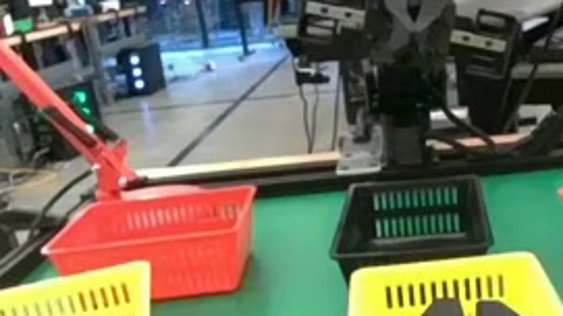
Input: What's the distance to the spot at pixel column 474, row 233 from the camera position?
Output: 501 millimeters from the camera.
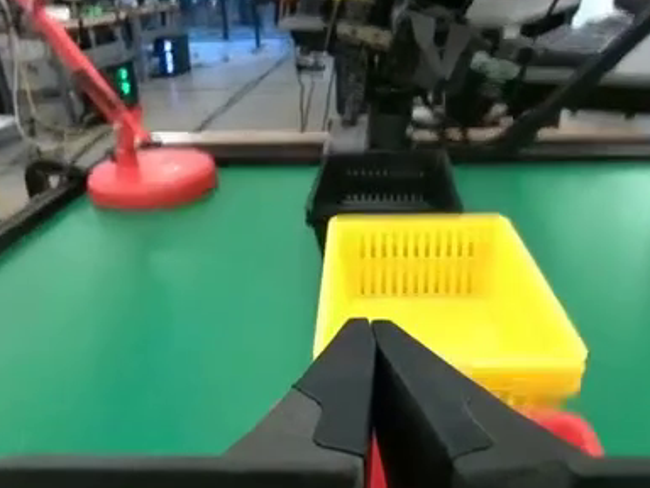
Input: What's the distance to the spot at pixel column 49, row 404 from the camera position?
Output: 327 millimeters from the camera.
